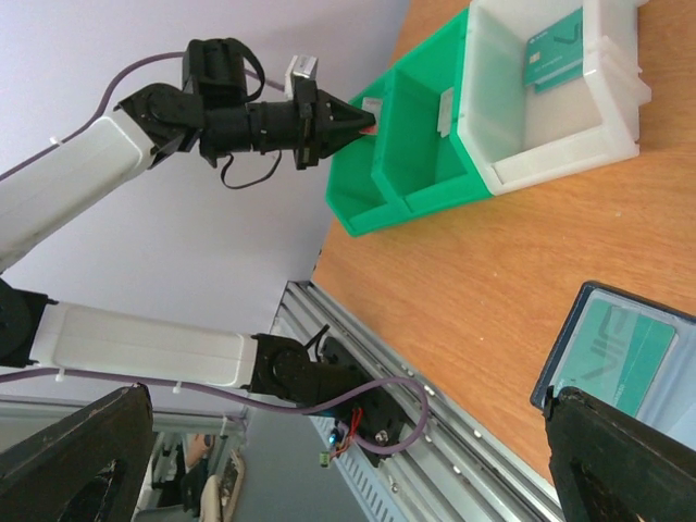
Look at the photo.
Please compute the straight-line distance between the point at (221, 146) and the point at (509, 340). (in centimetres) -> Roughly 36.6 centimetres.
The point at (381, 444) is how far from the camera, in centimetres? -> Roughly 45.4 centimetres.
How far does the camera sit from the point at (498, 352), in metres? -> Roughly 0.374 metres.
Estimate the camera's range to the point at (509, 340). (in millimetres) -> Roughly 367 millimetres.
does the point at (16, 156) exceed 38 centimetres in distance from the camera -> Yes.
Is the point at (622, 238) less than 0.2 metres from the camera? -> No.
